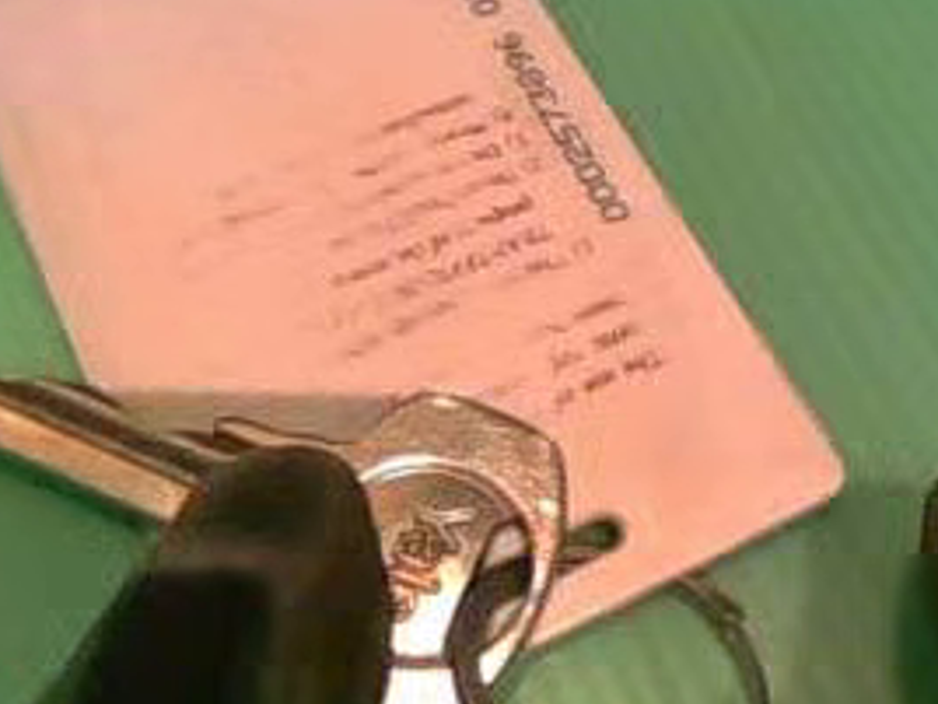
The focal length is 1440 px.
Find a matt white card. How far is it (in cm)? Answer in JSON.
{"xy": [313, 159], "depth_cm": 12.5}
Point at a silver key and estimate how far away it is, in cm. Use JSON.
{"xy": [453, 471], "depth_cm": 11.0}
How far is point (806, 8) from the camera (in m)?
0.136
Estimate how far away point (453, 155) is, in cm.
12.6
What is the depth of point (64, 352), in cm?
11.9
